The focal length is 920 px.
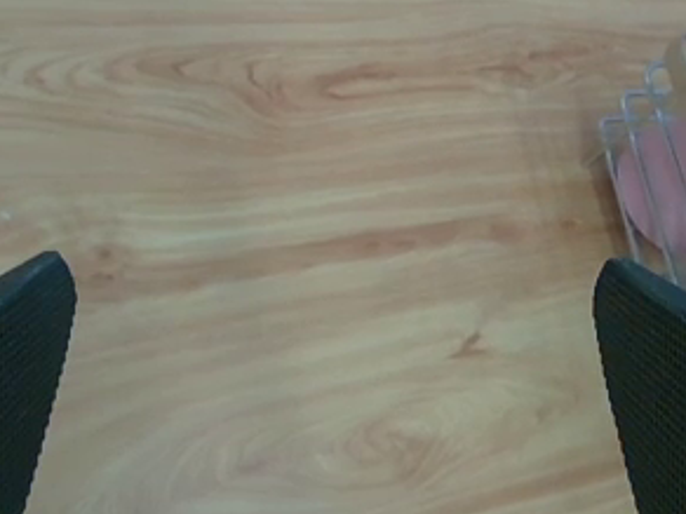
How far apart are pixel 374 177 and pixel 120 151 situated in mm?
139

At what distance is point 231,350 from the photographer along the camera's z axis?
0.438 meters

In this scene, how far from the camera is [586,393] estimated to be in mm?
515

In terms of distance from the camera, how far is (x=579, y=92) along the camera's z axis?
589 mm

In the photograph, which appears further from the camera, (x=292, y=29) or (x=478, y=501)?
(x=292, y=29)

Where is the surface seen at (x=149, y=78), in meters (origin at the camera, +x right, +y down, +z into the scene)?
(-0.100, -0.092, 0.463)

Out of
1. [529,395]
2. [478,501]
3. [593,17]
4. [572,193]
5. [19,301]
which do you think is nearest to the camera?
[19,301]

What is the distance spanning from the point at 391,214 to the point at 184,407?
0.154 m

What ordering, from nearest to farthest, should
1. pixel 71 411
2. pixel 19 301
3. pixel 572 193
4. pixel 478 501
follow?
pixel 19 301 → pixel 71 411 → pixel 478 501 → pixel 572 193

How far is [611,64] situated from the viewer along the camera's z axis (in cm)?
61.0

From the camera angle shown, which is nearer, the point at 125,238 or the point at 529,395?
the point at 125,238

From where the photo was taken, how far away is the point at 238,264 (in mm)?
453

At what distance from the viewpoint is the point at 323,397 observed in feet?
1.478

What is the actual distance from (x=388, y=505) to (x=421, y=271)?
12.2cm

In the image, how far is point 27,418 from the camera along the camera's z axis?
0.130 m

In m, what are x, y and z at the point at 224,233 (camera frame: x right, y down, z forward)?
(-0.059, -0.012, 0.455)

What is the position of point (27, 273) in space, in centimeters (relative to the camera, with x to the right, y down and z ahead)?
(-4.6, 0.2, 13.3)

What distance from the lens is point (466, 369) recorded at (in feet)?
1.603

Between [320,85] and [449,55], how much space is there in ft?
0.313

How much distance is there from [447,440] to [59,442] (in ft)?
0.617

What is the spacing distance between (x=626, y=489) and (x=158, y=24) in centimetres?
35.2

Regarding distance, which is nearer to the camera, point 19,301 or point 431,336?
point 19,301

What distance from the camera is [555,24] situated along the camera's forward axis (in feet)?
1.969
